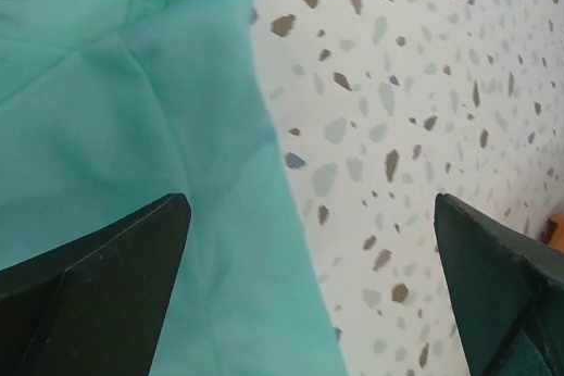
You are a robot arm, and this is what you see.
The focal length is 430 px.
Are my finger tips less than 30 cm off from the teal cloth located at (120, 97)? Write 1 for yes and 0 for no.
1
